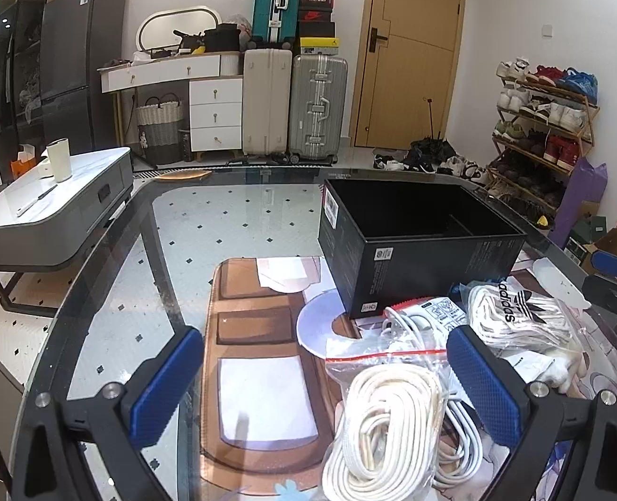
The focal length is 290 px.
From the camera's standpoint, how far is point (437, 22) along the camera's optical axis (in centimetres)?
169.6

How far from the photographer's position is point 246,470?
0.124 meters

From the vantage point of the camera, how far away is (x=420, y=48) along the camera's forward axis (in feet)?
6.063

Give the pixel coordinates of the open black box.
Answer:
(418, 236)

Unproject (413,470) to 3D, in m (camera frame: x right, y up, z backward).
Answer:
(0.049, -0.109, -0.106)

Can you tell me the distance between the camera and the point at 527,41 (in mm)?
1113

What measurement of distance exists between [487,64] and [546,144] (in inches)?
37.80

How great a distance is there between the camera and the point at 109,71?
1.269 metres

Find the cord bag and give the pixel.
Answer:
(389, 430)

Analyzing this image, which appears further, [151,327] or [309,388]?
[151,327]

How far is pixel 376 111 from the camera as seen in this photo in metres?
2.178

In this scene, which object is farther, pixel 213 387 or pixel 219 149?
pixel 219 149

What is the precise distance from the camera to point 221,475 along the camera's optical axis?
4.68 inches

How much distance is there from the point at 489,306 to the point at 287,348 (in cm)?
15.3

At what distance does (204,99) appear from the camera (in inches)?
60.89

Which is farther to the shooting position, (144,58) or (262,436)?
(144,58)

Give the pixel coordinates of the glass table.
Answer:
(106, 288)

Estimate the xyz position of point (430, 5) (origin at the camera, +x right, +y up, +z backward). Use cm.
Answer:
(97.3, 203.5, -160.3)

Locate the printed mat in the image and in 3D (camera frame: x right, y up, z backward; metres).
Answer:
(257,335), at (-0.038, -0.064, -0.208)

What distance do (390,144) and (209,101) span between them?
5.154ft

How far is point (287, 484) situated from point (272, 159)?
1.862 m
